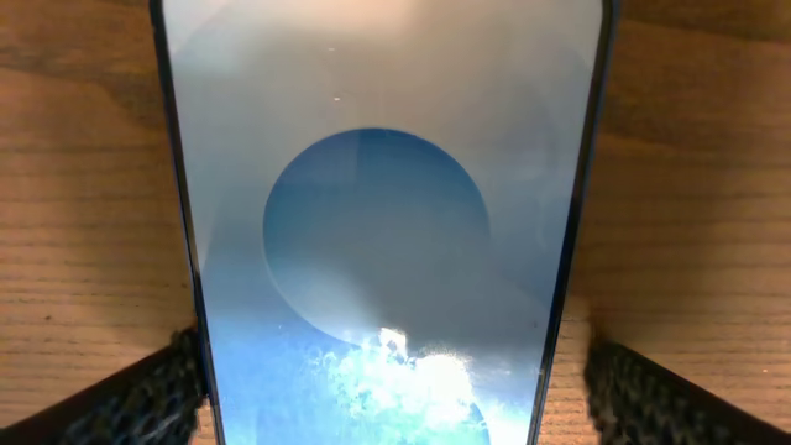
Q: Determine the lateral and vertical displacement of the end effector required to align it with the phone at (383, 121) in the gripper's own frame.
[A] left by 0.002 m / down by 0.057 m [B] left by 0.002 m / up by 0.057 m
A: [B]
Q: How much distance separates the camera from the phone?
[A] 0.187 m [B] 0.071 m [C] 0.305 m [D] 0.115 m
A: [B]
